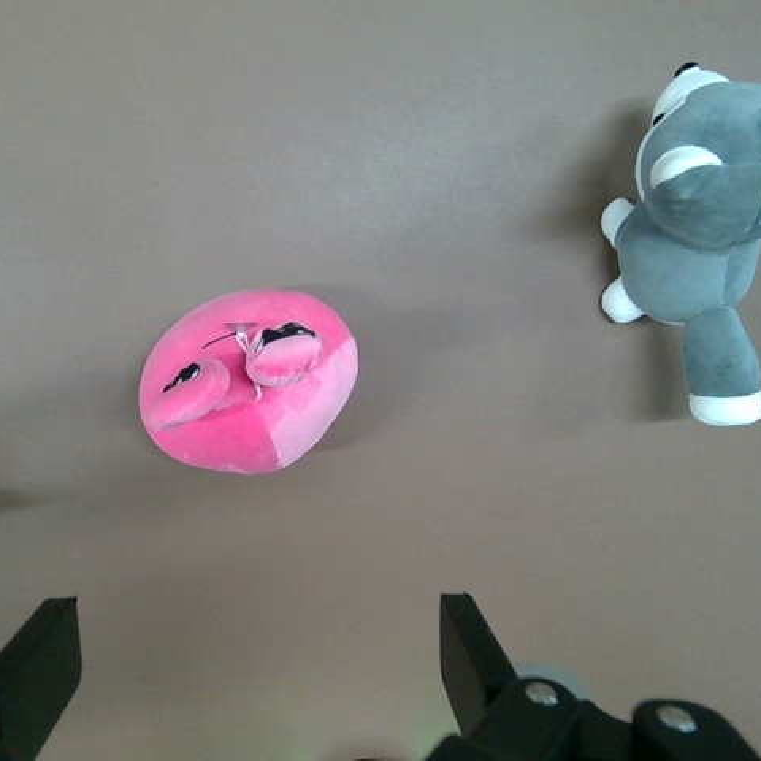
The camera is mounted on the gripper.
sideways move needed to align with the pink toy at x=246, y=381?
It's 0.026 m to the left.

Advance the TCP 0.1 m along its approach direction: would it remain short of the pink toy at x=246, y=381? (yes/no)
yes

